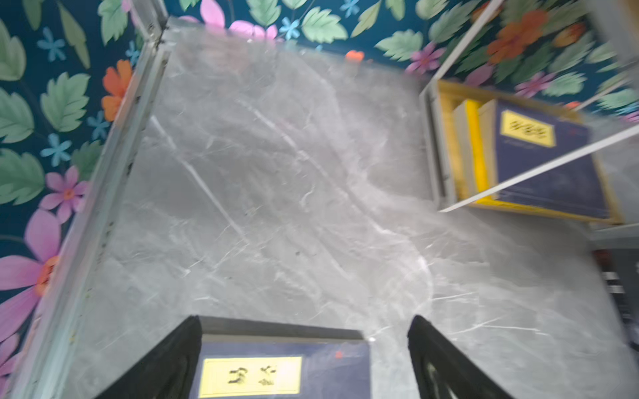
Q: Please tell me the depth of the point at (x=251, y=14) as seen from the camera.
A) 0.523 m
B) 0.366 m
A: B) 0.366 m
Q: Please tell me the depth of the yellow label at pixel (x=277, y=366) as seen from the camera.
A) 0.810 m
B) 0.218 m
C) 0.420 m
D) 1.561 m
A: B) 0.218 m
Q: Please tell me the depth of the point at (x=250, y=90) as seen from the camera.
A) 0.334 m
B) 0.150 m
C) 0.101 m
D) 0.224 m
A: A) 0.334 m
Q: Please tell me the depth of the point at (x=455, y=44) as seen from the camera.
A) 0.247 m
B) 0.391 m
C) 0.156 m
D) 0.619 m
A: B) 0.391 m
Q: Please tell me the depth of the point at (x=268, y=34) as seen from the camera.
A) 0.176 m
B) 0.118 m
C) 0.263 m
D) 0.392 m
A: D) 0.392 m
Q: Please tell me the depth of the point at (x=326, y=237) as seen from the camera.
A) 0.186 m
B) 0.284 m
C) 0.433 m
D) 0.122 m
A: B) 0.284 m
